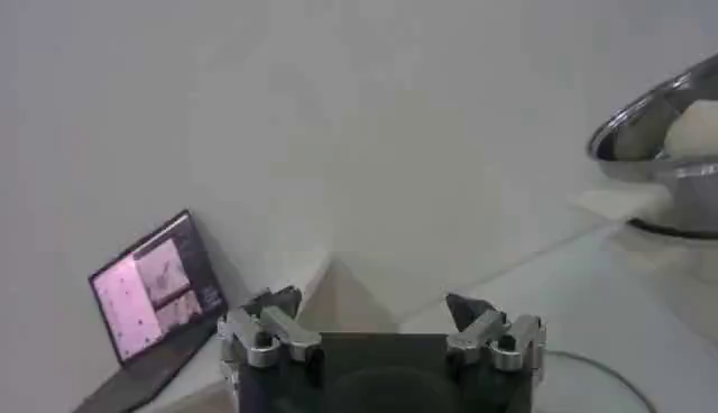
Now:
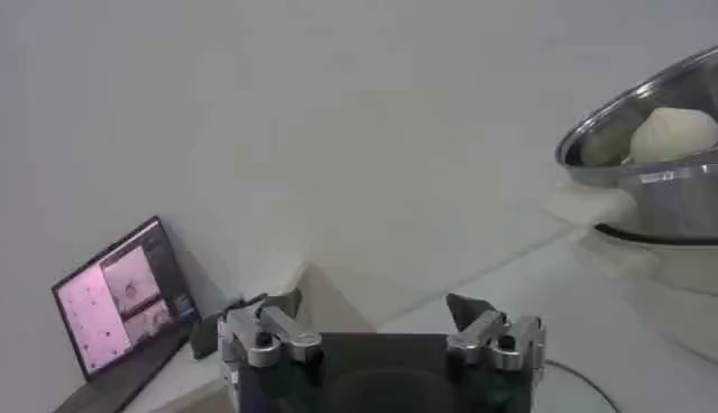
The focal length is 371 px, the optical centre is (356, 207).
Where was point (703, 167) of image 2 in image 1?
out of view
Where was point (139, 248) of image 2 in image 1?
[170, 241]
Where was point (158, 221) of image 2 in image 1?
[188, 215]
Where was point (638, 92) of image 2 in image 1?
[674, 85]
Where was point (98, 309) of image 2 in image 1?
[131, 298]
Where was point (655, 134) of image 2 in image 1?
[693, 127]
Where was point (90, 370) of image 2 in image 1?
[124, 357]
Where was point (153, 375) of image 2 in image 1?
[185, 362]
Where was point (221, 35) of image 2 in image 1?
[249, 33]
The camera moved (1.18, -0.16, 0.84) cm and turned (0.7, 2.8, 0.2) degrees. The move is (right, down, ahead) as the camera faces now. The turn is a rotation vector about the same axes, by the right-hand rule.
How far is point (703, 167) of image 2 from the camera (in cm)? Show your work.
Match in image 1: out of view, so can't triangulate
Depth by eye ≈ 24.6 cm
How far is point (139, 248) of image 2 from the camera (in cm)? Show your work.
Match in image 1: (170, 241)
Lens distortion: small
Without the rotation = (170, 241) rotated by (-0.7, -2.8, -0.2) degrees = (147, 247)
Disparity in x = 147 - 139 = 8 px, too small to triangulate
Depth by eye ≈ 80.7 cm
